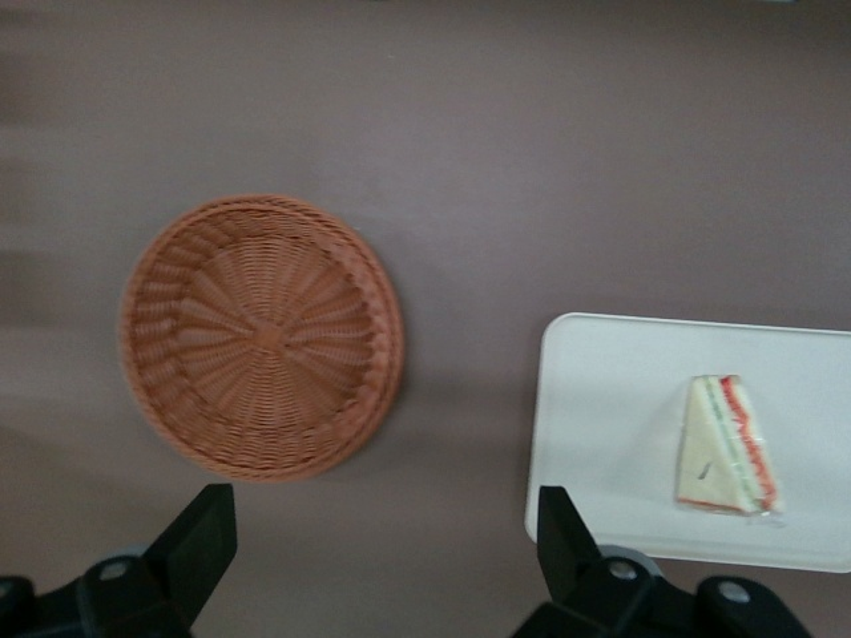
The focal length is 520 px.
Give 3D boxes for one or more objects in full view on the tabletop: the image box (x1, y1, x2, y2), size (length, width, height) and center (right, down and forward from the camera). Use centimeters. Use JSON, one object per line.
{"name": "round wicker basket", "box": [120, 195, 403, 481], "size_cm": [28.3, 28.1, 5.7], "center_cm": [-16.8, 2.2, 54.4]}

